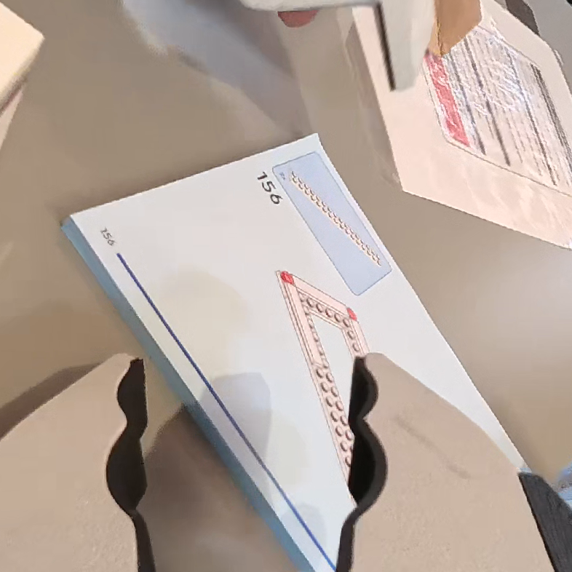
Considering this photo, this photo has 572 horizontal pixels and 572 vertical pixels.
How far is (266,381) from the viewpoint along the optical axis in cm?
18.1

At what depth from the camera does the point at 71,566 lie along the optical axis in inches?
2.72

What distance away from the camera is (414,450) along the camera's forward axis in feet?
0.311

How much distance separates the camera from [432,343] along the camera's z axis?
0.248 meters

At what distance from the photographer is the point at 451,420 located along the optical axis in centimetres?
10.4

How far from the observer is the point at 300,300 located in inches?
8.22

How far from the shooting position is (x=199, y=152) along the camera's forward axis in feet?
0.713

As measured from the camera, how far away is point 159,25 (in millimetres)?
236

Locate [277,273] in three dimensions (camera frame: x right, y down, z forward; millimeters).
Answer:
(-4, -1, 207)

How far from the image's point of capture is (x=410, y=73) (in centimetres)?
21.5
